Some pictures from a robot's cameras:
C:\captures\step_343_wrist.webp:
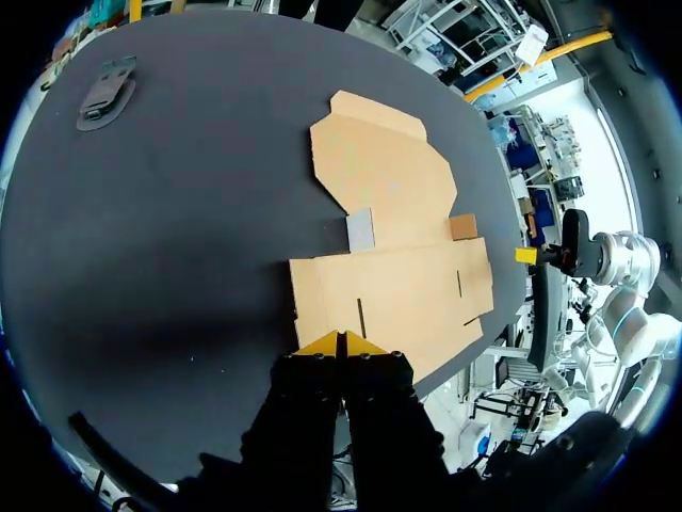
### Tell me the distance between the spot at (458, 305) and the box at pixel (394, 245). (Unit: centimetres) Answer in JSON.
{"estimate_cm": 15.9}

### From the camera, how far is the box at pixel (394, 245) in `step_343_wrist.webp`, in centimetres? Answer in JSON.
{"estimate_cm": 25.9}

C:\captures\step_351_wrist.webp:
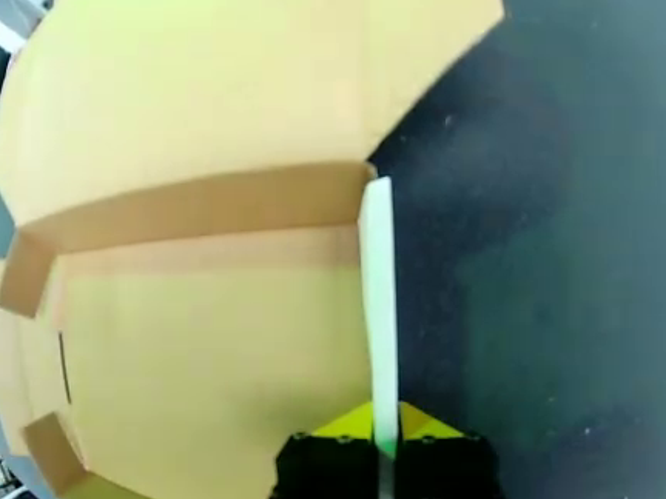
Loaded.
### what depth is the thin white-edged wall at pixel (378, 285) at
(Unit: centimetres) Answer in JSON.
{"estimate_cm": 7.4}

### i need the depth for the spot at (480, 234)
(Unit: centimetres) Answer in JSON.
{"estimate_cm": 10.9}

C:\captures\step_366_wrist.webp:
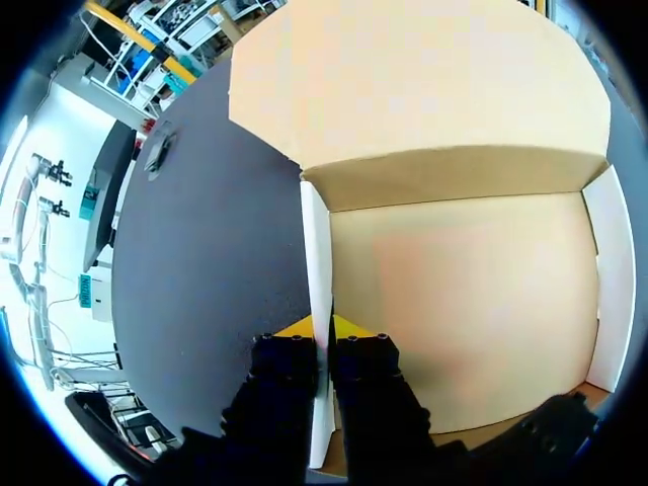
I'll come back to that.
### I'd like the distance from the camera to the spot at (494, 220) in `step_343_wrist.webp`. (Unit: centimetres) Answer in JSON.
{"estimate_cm": 44.1}

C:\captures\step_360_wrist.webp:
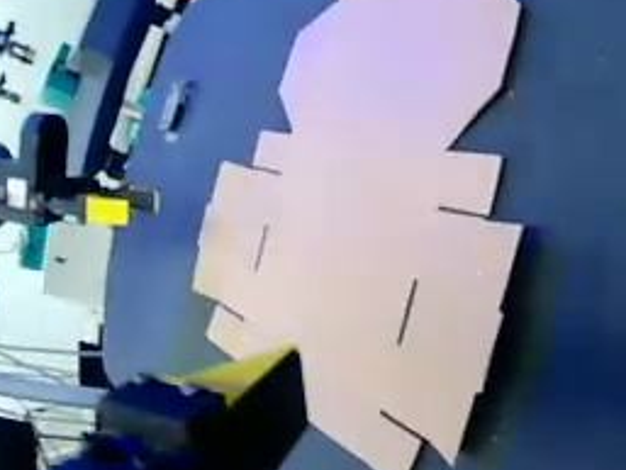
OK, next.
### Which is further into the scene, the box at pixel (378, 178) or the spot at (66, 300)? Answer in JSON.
{"estimate": "spot at (66, 300)"}

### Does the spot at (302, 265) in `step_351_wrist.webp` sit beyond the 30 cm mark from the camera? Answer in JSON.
{"estimate": false}

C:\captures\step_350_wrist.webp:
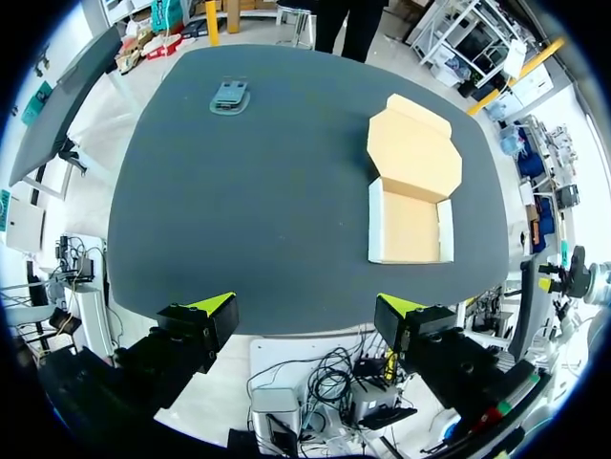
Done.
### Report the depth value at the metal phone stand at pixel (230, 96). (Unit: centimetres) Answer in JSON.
{"estimate_cm": 32.6}

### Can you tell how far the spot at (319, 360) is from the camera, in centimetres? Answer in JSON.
{"estimate_cm": 89.8}

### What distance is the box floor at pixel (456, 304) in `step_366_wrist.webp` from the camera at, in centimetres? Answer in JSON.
{"estimate_cm": 8.4}

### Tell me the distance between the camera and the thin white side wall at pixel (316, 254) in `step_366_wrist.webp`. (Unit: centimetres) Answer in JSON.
{"estimate_cm": 8.4}

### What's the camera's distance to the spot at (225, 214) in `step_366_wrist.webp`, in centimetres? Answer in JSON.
{"estimate_cm": 15.5}

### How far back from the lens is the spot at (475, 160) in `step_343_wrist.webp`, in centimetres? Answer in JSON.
{"estimate_cm": 44.2}

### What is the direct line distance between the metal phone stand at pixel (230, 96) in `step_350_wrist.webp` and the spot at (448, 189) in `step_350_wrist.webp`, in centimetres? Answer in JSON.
{"estimate_cm": 49.7}

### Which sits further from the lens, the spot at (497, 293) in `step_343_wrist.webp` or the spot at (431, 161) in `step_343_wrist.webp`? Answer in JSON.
{"estimate": "spot at (497, 293) in `step_343_wrist.webp`"}

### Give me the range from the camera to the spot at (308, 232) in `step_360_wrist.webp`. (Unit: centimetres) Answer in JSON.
{"estimate_cm": 42.4}

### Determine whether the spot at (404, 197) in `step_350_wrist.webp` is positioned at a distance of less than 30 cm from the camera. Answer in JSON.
{"estimate": false}

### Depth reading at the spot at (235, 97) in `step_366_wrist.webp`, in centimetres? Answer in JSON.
{"estimate_cm": 8.6}

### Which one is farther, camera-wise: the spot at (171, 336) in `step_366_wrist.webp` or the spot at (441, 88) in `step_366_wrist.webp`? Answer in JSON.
{"estimate": "spot at (171, 336) in `step_366_wrist.webp`"}

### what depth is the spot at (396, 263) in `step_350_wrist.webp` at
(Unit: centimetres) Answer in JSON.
{"estimate_cm": 34.5}

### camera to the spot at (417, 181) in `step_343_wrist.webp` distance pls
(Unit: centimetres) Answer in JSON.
{"estimate_cm": 29.9}

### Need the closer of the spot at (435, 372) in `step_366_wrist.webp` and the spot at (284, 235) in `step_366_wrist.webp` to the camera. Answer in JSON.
{"estimate": "spot at (435, 372) in `step_366_wrist.webp`"}

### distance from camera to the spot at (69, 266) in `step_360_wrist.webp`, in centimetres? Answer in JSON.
{"estimate_cm": 274.1}

